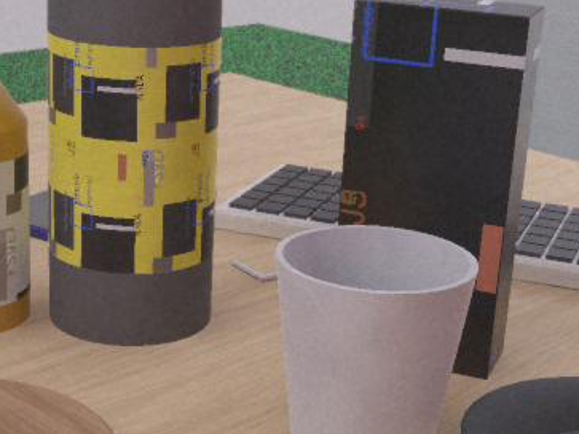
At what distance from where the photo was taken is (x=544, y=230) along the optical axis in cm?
84.2

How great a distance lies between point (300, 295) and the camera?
0.518 metres

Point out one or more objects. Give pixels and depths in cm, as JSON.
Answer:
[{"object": "cup", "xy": [369, 348], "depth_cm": 51.2}, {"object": "box", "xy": [444, 136], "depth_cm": 62.9}]

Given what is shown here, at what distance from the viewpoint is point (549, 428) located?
59.5cm

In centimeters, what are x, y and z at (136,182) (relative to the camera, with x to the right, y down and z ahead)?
(-7.6, -1.7, 64.5)

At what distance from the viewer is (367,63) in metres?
0.633

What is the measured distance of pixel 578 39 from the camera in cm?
231.7

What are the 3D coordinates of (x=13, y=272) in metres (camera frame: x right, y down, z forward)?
(-0.144, 0.029, 0.676)

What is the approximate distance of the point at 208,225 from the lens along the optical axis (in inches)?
26.83

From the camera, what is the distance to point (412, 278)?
57.6cm

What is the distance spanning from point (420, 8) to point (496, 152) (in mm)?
77

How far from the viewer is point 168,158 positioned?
2.120 ft
